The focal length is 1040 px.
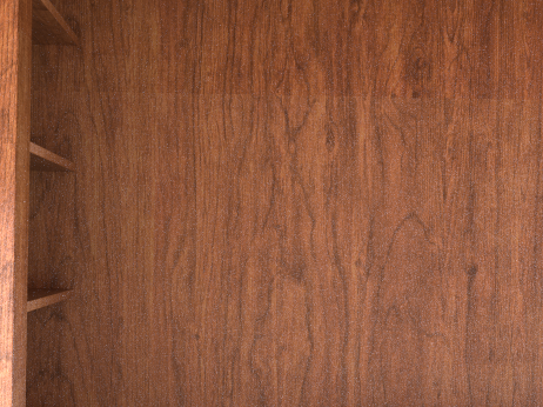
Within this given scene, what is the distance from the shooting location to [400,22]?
3.17 m

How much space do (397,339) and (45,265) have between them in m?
1.09

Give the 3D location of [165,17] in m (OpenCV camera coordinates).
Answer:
(-0.32, -0.56, 3.15)

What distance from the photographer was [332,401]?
312 centimetres

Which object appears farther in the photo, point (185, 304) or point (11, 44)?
point (185, 304)

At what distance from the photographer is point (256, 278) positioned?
3.13 m

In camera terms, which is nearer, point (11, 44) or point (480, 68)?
point (11, 44)

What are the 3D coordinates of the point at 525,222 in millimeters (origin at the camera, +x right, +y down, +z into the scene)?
(754, 60, 3163)

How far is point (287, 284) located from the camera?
3.13 metres

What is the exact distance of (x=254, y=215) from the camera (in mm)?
3138

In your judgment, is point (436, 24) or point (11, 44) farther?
point (436, 24)

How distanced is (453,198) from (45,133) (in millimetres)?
1238

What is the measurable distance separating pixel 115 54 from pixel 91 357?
91 centimetres

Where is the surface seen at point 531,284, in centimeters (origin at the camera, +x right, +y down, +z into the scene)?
(77, 24, 316)

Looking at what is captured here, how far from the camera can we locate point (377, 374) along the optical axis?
3.13m

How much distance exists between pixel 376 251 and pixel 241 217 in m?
0.42

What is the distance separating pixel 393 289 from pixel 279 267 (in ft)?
1.14

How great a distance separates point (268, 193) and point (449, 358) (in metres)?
0.73

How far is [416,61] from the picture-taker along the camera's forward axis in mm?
3171

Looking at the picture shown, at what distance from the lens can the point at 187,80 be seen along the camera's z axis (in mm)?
3149

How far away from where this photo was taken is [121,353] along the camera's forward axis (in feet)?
10.2
